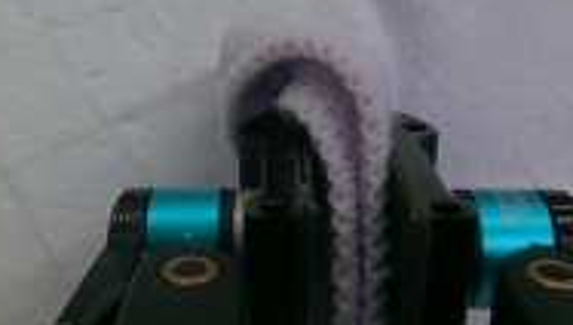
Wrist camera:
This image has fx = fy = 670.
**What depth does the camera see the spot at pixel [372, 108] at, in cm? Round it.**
Around 9 cm.

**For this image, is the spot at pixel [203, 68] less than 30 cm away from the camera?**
Yes.

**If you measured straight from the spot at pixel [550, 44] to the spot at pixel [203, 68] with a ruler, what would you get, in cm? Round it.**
Around 8 cm.

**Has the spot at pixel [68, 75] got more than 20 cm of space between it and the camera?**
No.

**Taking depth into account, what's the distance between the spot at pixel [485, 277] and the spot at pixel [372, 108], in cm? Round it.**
Around 3 cm.

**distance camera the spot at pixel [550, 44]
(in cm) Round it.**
Around 15 cm.

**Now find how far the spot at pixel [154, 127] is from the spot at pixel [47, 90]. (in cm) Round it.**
Around 2 cm.

